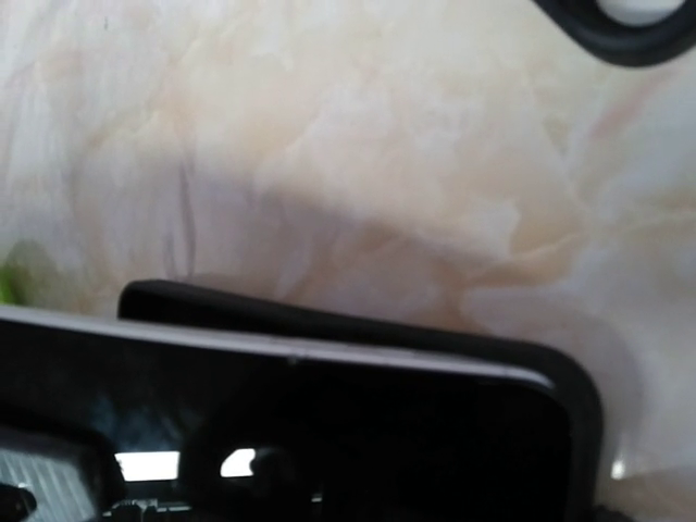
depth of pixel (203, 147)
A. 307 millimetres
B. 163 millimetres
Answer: B
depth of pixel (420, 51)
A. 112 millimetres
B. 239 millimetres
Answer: A
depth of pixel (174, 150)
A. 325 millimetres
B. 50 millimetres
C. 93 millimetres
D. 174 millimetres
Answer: D
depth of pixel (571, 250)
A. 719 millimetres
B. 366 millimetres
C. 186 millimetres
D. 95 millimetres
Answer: D
